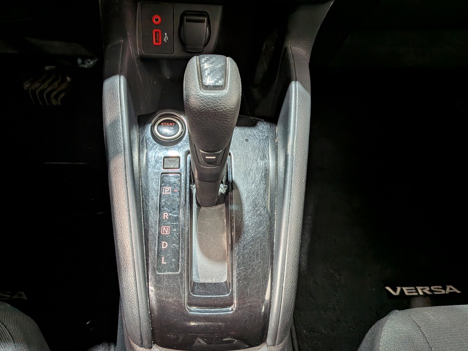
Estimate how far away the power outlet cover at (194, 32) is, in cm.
45.8
